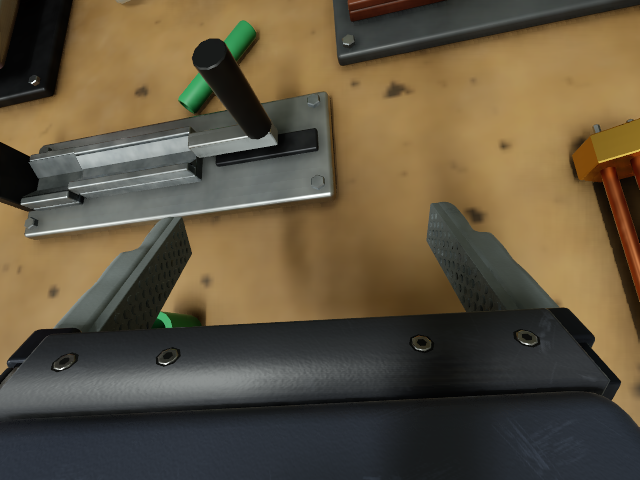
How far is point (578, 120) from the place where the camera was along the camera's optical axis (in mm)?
264

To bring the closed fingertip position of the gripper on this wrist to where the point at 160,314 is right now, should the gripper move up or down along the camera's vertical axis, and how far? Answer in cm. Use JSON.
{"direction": "down", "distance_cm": 5.8}

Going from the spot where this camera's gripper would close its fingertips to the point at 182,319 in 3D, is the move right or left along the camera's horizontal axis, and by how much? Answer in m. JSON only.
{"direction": "left", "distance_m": 0.097}

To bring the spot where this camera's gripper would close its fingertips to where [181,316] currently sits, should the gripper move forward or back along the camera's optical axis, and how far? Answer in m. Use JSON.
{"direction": "forward", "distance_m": 0.103}

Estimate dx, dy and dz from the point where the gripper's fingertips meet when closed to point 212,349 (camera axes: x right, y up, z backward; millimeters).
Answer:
(-16, -27, 92)

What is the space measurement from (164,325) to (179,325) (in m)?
0.027

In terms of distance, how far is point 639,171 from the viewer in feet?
0.696

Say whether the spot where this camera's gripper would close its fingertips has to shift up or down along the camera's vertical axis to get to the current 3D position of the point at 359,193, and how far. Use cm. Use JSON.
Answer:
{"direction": "up", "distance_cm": 3.2}

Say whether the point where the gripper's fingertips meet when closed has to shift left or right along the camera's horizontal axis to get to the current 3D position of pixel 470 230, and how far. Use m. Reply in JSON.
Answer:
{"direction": "right", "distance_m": 0.062}

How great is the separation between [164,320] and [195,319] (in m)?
0.036

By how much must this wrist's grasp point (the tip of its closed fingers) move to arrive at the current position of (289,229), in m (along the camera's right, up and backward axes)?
(-0.019, 0.003, -0.127)

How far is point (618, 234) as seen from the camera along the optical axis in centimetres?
23.8

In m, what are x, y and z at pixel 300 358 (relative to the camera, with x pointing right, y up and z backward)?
(-0.004, -0.023, -0.068)

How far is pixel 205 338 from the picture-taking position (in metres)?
0.074

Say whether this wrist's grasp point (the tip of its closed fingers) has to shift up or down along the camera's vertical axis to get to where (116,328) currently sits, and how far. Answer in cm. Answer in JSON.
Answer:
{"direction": "down", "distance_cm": 3.1}

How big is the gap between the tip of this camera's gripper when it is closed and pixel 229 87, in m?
0.111

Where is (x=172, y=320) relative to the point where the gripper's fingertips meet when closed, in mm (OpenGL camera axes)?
(-99, -62, -86)

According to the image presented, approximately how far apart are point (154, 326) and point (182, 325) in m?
0.023

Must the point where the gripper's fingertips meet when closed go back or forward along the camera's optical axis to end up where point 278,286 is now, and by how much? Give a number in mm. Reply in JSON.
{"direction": "forward", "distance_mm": 116}

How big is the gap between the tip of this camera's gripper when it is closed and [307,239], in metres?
0.122
